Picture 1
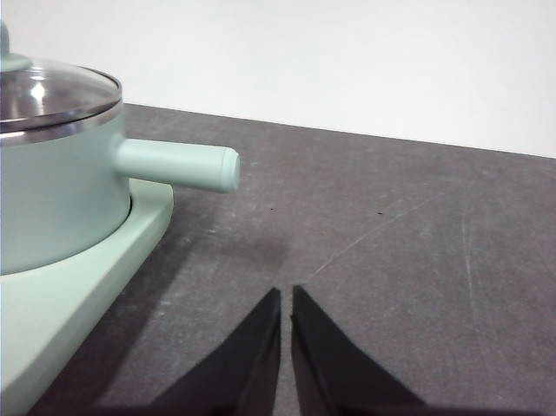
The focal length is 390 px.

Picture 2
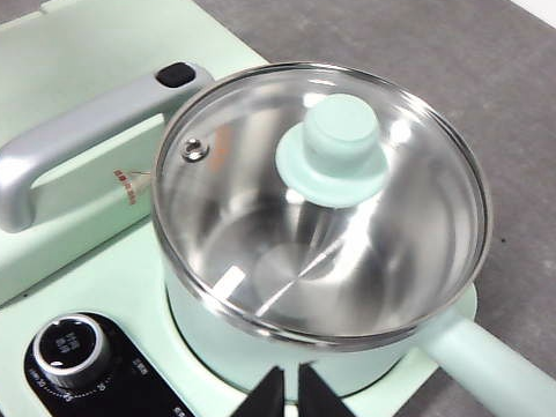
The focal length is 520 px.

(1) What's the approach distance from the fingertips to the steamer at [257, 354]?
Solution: 3.7 inches
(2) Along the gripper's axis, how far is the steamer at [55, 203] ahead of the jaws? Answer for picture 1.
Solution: 4.6 inches
